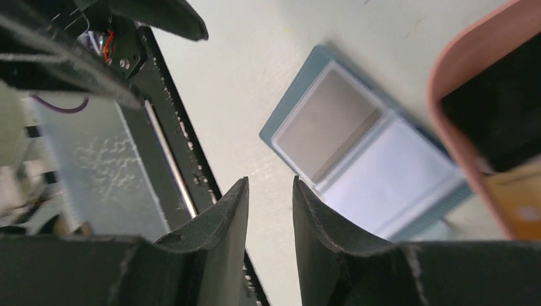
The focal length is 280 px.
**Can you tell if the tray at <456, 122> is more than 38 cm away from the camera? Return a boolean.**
false

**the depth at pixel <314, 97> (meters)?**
~0.239 m

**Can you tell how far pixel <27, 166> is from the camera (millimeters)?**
~724 mm

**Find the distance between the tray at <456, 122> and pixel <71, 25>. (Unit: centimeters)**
~24.7 cm

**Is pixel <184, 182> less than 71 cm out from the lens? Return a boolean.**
true

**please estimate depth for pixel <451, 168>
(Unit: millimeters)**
~194 mm

